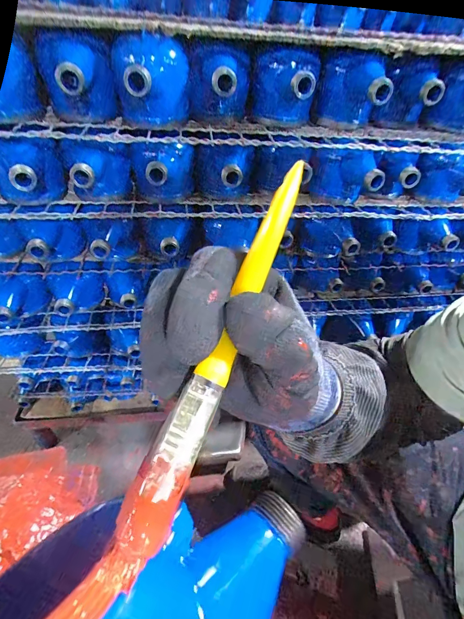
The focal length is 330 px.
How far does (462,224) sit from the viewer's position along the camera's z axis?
0.53m

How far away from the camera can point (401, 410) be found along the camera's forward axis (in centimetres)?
29.9

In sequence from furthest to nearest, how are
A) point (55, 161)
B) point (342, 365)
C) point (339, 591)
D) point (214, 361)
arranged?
point (339, 591) → point (55, 161) → point (342, 365) → point (214, 361)

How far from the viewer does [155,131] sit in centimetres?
37.6

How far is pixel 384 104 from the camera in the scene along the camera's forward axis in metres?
0.40

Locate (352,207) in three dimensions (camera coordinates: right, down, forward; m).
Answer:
(0.180, -0.152, 0.493)

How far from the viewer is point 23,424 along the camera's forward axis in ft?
2.26

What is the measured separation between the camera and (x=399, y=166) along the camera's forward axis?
443mm

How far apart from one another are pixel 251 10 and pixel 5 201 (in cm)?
48.6

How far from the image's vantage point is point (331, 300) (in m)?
0.63

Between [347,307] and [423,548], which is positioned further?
[347,307]

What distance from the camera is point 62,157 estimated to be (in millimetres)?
409

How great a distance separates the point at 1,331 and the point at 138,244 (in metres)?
0.25

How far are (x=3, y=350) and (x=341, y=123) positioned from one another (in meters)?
0.64

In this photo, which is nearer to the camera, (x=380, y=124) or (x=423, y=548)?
(x=423, y=548)

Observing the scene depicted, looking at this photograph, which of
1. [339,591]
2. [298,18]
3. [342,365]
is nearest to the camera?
[342,365]

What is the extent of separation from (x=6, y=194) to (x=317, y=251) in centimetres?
45.1

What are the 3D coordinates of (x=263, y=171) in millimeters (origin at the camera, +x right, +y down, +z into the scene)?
(44, -192, 458)

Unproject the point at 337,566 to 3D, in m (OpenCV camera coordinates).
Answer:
(0.199, 0.487, 0.626)

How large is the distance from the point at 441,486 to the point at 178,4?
0.81m

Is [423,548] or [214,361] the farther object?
[423,548]

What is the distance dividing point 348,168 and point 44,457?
0.58 m

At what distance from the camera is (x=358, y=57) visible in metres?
0.36
